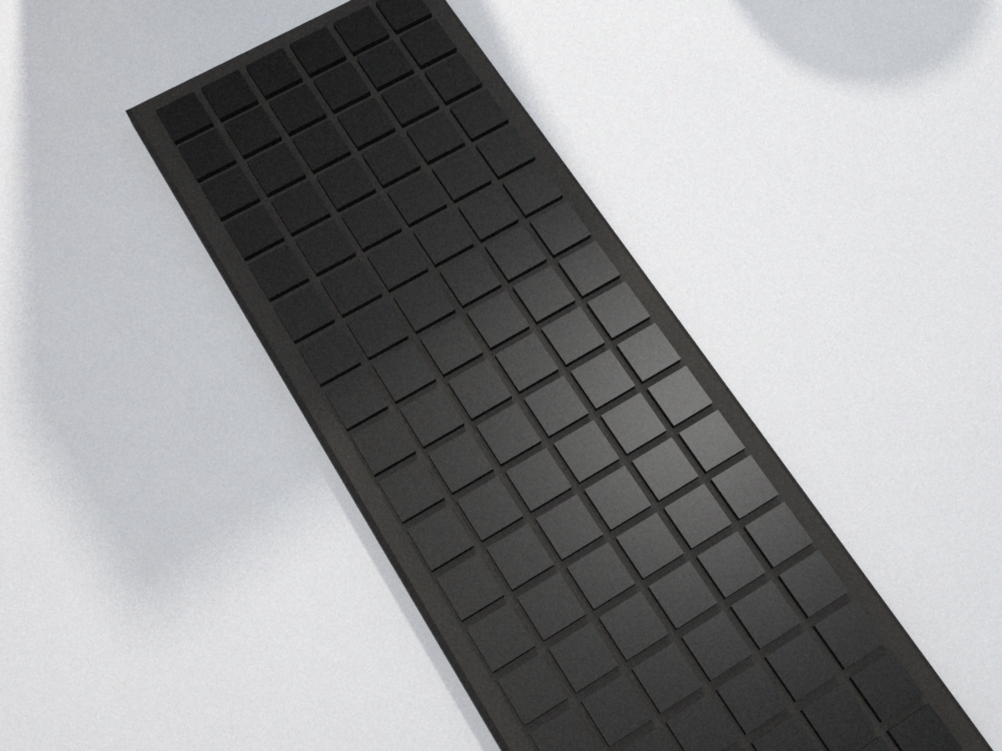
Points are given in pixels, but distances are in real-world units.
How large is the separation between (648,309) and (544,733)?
5.92 inches

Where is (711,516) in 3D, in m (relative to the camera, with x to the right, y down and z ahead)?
(0.069, 0.046, 0.412)

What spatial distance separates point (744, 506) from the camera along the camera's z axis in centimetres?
41.3

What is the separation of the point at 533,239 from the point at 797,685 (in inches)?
7.02

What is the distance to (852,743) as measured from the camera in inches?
15.26

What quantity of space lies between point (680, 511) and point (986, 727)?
4.69 inches

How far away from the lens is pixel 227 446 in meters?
0.439

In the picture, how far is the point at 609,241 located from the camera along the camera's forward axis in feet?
1.486

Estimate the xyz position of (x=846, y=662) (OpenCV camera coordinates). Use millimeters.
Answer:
(109, 91, 394)

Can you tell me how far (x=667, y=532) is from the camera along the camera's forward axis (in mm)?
410

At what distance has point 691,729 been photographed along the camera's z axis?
0.387 metres

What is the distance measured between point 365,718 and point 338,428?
9.6 cm

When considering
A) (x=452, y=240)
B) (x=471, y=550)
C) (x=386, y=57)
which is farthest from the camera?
(x=386, y=57)

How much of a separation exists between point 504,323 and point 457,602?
3.91 inches

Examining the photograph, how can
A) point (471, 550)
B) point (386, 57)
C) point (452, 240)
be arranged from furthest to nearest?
point (386, 57) → point (452, 240) → point (471, 550)

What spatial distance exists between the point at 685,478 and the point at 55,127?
0.914ft

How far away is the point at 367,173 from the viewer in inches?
18.26

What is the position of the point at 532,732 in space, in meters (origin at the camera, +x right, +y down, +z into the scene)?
(0.010, 0.111, 0.389)

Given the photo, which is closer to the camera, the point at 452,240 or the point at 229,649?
the point at 229,649

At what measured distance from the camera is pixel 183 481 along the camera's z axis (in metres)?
0.435

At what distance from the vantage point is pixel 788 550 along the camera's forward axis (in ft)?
1.336
